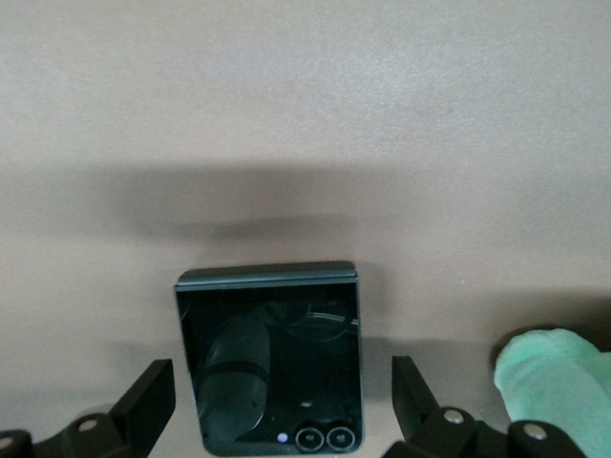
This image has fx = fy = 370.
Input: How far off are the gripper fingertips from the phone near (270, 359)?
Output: 2.3 centimetres.
